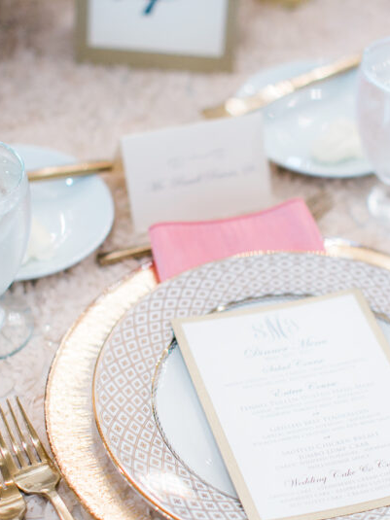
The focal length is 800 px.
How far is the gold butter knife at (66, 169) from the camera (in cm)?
81.9
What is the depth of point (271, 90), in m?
0.951
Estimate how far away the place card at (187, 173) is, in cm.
79.8
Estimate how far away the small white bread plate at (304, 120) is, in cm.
93.8
